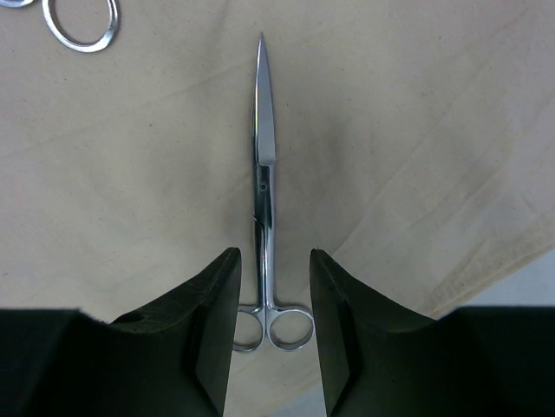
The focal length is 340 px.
How far should you strafe to line up with the large beige cloth @ (414, 108)?
6.5 cm to the right
distance camera the large beige cloth @ (414, 108)
15.0 cm
